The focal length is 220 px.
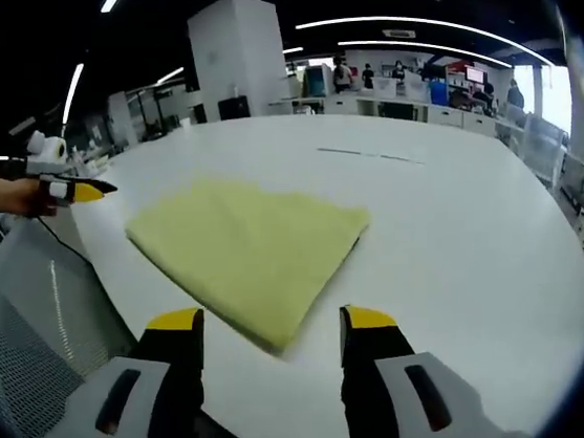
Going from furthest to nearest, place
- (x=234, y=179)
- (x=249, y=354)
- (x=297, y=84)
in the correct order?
(x=297, y=84)
(x=234, y=179)
(x=249, y=354)

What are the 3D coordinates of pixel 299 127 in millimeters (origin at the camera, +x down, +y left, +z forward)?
(-382, -36, 874)

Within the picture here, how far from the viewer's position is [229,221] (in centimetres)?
32.7

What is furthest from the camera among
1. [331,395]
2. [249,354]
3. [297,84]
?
[297,84]

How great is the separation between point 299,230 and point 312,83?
2.517m

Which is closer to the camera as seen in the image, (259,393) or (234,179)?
(259,393)

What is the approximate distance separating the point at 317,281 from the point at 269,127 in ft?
2.889

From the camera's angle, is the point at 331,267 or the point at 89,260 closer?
the point at 331,267

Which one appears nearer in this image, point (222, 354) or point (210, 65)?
point (222, 354)

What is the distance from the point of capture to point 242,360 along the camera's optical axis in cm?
15.3

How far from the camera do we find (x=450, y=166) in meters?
0.432

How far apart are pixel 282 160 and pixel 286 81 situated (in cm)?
241.3

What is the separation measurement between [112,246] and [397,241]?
0.459 meters

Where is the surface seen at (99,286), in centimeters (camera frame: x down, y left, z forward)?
(10.6, 28.7, 22.9)

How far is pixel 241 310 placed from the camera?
19.3 cm

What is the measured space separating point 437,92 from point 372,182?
2.283 metres

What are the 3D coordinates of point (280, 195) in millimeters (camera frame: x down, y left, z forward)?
(-41, 20, 381)

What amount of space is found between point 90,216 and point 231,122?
1100 mm

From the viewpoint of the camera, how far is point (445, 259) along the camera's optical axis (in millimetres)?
216

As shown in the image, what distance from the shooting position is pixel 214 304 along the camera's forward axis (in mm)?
199

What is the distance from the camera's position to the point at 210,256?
0.265m

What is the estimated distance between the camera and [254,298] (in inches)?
8.09

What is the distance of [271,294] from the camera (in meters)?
0.208
